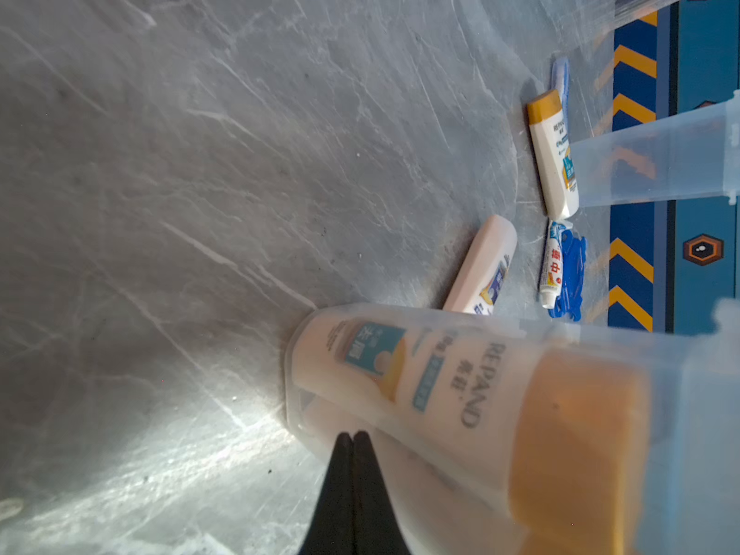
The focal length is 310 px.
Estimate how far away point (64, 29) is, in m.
0.096
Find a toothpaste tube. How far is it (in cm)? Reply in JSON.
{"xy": [551, 276], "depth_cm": 33.0}
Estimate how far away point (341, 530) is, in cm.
6.1
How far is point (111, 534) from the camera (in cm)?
10.6
